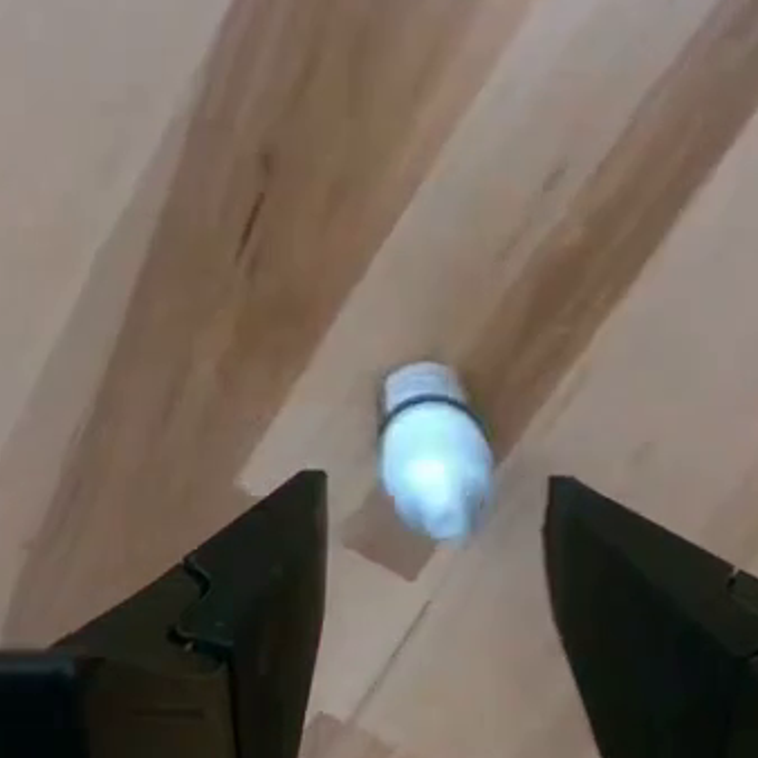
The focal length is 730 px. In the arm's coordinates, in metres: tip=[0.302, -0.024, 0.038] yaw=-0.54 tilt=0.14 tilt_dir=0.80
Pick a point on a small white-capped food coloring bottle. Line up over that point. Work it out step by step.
Small white-capped food coloring bottle: at (433, 449)
Where the gripper would land: (449, 512)
Offset right in the picture ≈ -0.003 m
Offset up in the picture ≈ 0.010 m
Picture right, in the arm's axes = (cos(yaw), sin(yaw)) = (cos(-0.54), sin(-0.54)) = (0.858, -0.514)
Picture up, in the arm's axes = (-sin(yaw), cos(yaw)) = (0.514, 0.858)
Move = offset right × picture right + offset up × picture up = -0.003 × (0.858, -0.514) + 0.010 × (0.514, 0.858) = (0.003, 0.010) m
New position = tip + move = (0.302, -0.024) + (0.003, 0.010) = (0.305, -0.014) m
Length of the move = √(0.003² + 0.010²) = 0.010 m
Lined up before the move (within 0.02 m)? 0.010 < 0.02, so yes
